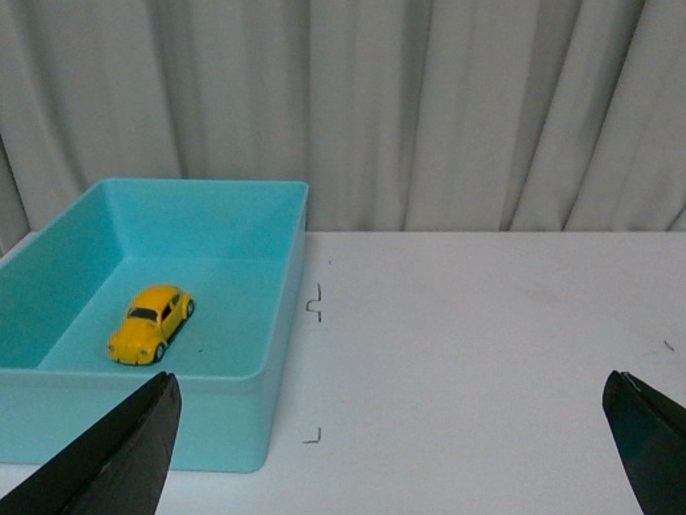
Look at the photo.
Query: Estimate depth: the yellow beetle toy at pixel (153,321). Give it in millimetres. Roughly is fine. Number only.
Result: 461
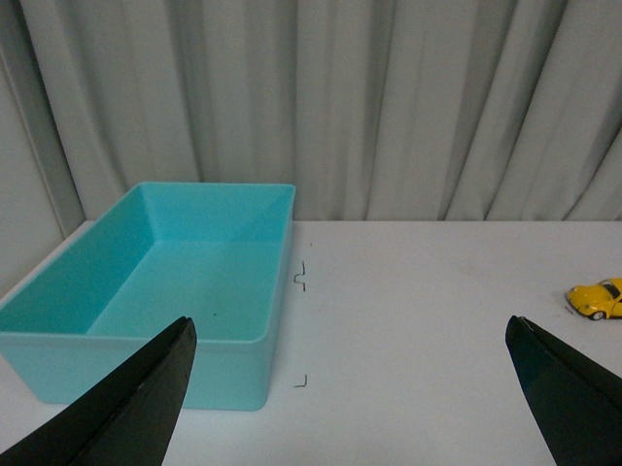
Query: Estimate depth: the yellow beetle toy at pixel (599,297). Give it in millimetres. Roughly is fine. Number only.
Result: 464
